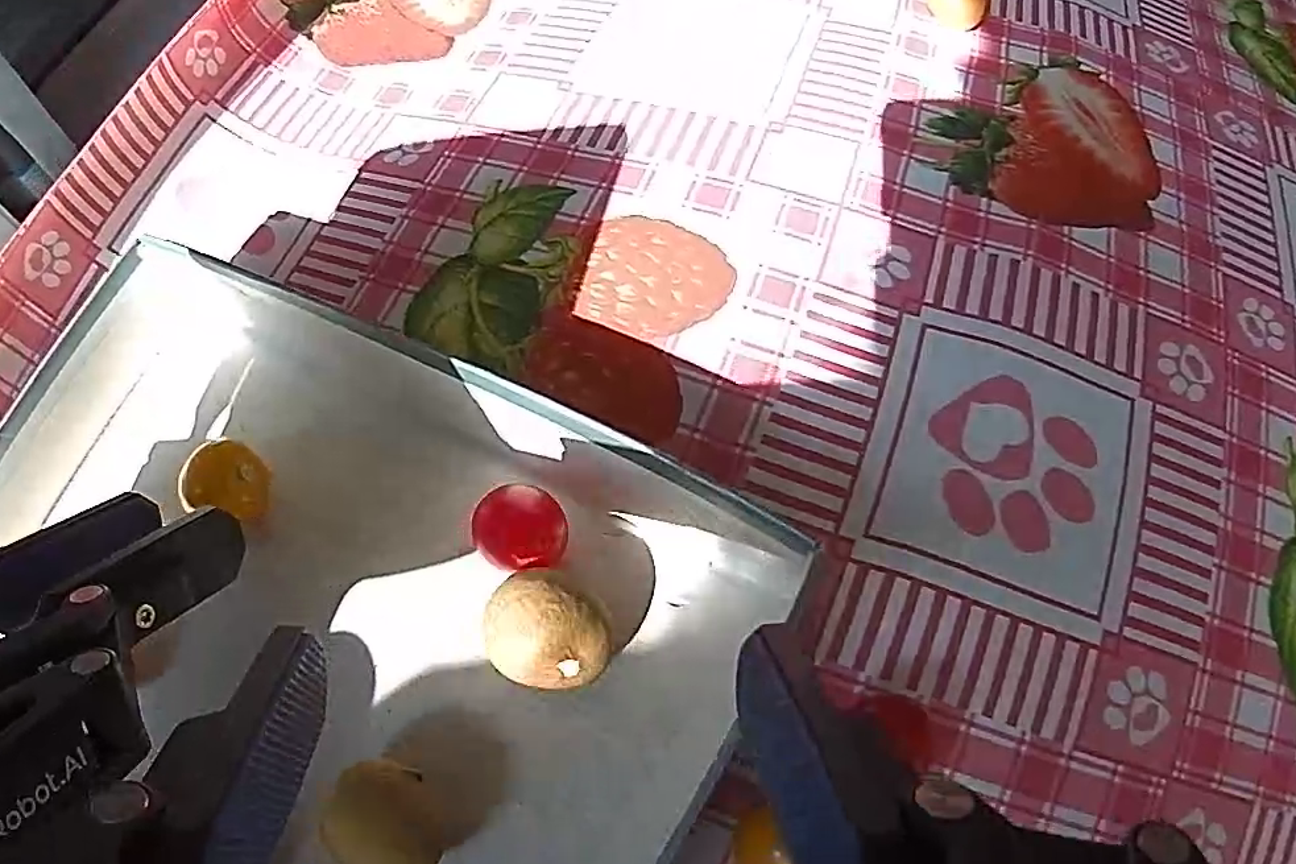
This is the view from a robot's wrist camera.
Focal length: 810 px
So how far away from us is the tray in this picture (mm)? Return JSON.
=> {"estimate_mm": 162}
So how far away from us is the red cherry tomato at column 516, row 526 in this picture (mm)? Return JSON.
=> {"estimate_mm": 173}
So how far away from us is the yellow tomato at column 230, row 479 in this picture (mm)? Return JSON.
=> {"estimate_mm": 198}
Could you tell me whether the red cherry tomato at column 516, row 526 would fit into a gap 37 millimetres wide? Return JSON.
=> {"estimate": true}
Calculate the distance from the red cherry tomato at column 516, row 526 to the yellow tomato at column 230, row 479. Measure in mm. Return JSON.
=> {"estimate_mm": 78}
